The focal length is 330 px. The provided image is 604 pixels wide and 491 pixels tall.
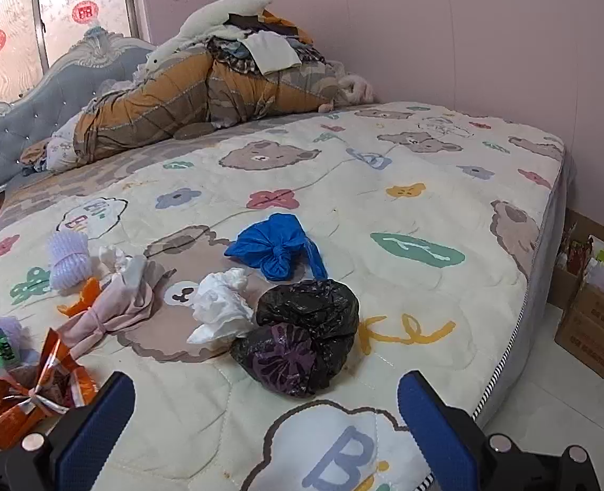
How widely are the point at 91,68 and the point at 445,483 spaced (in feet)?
7.58

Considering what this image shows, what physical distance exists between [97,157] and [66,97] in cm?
85.9

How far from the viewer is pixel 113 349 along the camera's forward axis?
23.8 cm

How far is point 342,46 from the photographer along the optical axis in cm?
160.9

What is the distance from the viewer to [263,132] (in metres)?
0.97

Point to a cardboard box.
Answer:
(599,318)

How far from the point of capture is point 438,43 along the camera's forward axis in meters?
1.24

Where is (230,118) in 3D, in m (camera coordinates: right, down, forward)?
(-0.293, -0.548, 1.293)

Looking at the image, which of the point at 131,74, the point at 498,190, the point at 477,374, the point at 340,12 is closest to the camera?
the point at 477,374

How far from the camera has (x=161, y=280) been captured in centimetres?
32.5

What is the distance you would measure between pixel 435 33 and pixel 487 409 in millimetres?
1608

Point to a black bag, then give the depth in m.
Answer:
(303, 334), 0.195 m

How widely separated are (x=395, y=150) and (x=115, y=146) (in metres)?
1.08

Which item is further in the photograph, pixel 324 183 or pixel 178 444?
pixel 324 183

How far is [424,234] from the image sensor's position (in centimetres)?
36.8

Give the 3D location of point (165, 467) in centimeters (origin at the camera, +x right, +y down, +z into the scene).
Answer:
(-8.0, 13.2, 14.9)

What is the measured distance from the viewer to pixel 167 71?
3.693 ft

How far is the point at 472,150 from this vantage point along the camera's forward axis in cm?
72.3

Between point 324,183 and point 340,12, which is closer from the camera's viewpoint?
point 324,183

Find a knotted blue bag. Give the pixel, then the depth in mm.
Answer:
(276,249), 314 mm
